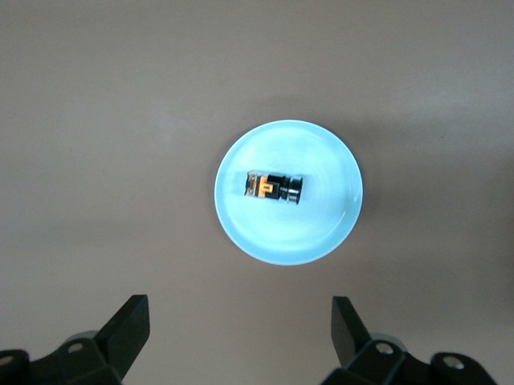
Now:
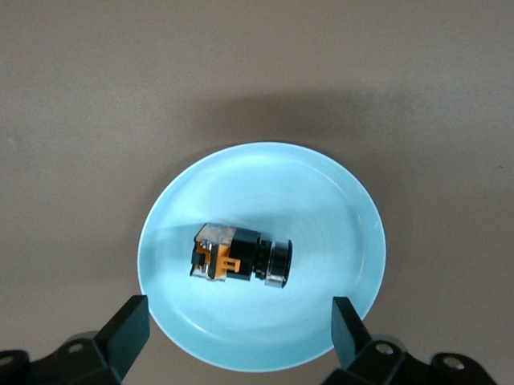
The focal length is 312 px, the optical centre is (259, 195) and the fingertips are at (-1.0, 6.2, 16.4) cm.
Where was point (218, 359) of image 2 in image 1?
[254, 251]
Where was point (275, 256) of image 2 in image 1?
[293, 185]
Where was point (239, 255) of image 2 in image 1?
[272, 182]
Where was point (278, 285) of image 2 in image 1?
[294, 203]
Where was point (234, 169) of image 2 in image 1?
[270, 137]
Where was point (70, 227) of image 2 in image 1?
[177, 170]
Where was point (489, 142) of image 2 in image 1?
[433, 120]
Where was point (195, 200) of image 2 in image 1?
[248, 156]
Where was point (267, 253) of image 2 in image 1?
[287, 183]
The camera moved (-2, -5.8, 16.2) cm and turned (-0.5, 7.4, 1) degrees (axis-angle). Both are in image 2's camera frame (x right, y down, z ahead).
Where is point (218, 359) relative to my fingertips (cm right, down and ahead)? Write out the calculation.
Match in image 1: (254, 251)
Lens distortion: small
Corrected for the turn = (254, 251) rotated by (0.5, -7.4, -1) degrees = (214, 249)
Shift in y = 249 - 359 = -110 px
Pixels from centre = 249 - 195 = 54 px
Depth = (focal length * move down - pixels from centre * move ahead) / shift = (312 * (-5.8) - 54 * 16.2) / (-110) = (-1809.6 - 874.8) / (-110) = -2684.4 / (-110) = 24.4 cm
Right of the camera = (x - centre x) * depth / focal length = (218 - 259) * 24.4 / 312 = -3.2 cm
Down from the camera = (y - centre y) * depth / focal length = (359 - 195) * 24.4 / 312 = 12.8 cm
From the fingertips = (right, down, depth) - fingertips = (-3.2, 12.8, 24.4) - (-1.0, 6.2, 16.4) = (-2.2, 6.6, 8.0) cm
Would closing now pinch that exact spot? no
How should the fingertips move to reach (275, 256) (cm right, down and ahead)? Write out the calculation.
Match in image 1: (293, 185)
Lens distortion: small
Corrected for the turn = (293, 185) rotated by (0.5, -7.4, -1) degrees = (252, 182)
Shift in y = 182 - 256 = -74 px
Pixels from centre = 182 - 195 = -13 px
Depth = (focal length * move down - pixels from centre * move ahead) / shift = (312 * (-5.8) - (-13) * 16.2) / (-74) = (-1809.6 - (-210.6)) / (-74) = -1599 / (-74) = 21.6 cm
Right of the camera = (x - centre x) * depth / focal length = (275 - 259) * 21.6 / 312 = 1.1 cm
Down from the camera = (y - centre y) * depth / focal length = (256 - 195) * 21.6 / 312 = 4.2 cm
From the fingertips = (right, down, depth) - fingertips = (1.1, 4.2, 21.6) - (-1.0, 6.2, 16.4) = (2.1, -2.0, 5.2) cm
Would closing now pinch that exact spot? no
